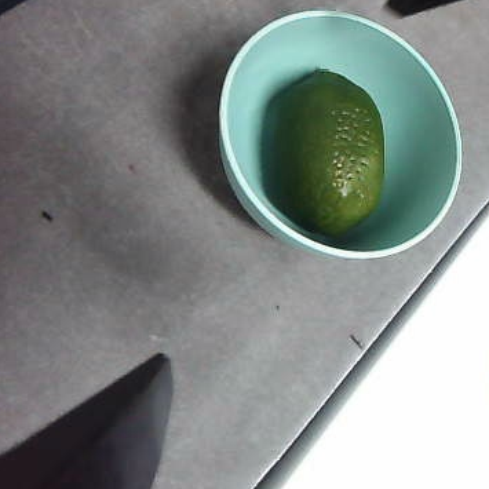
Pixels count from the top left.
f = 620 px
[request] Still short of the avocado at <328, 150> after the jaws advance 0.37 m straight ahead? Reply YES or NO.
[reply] NO
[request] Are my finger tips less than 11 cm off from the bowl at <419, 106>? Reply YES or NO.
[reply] NO
